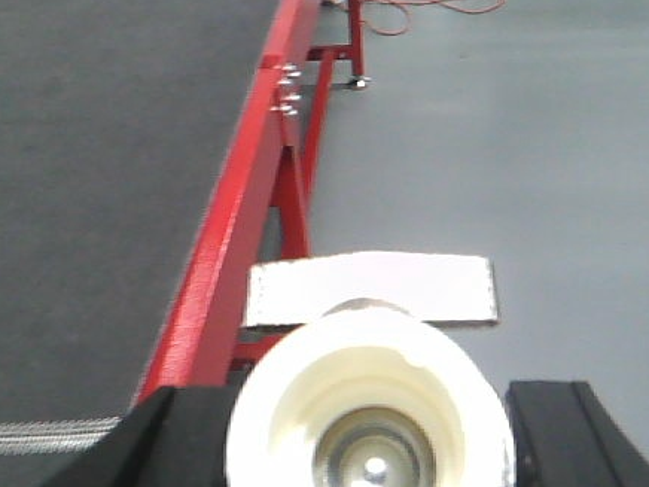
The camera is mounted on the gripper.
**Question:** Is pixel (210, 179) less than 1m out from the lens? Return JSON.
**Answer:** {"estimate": true}

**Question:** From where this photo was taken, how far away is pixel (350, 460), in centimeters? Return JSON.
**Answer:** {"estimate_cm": 11}

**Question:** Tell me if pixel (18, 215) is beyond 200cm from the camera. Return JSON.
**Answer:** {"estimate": false}

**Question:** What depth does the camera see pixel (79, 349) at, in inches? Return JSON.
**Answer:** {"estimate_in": 24}

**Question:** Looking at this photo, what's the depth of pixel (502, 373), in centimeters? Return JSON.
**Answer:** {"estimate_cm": 147}

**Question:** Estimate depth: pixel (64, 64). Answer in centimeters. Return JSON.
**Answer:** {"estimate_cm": 108}

